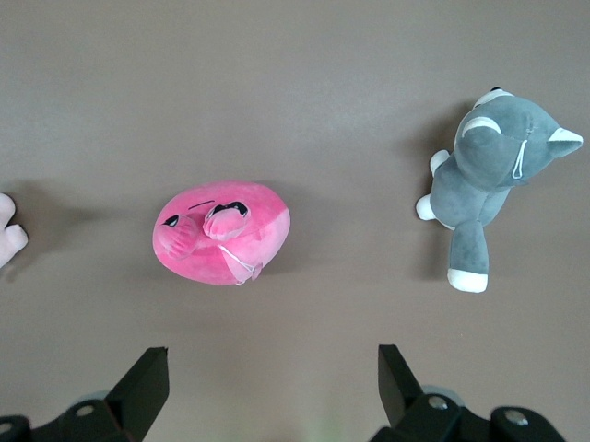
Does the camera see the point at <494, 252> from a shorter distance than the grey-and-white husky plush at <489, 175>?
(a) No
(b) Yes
a
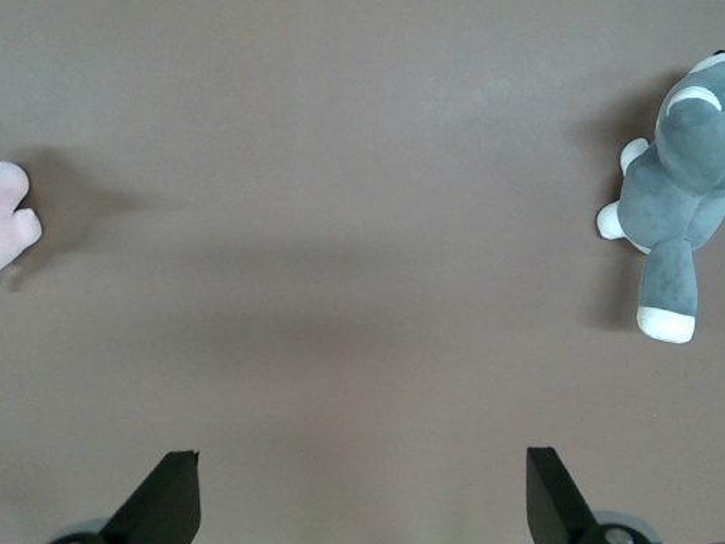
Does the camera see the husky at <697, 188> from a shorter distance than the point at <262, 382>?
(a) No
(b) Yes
b
